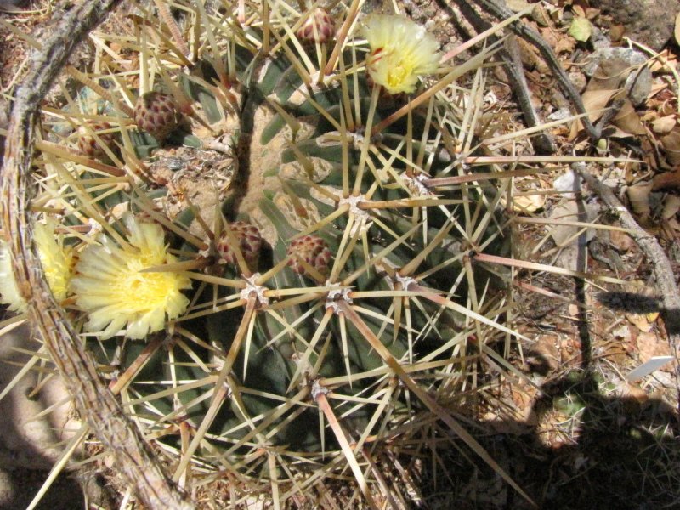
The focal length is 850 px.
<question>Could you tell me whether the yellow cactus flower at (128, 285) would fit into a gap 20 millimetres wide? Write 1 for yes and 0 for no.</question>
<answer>0</answer>
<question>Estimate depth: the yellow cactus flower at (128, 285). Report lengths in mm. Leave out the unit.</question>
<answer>323</answer>
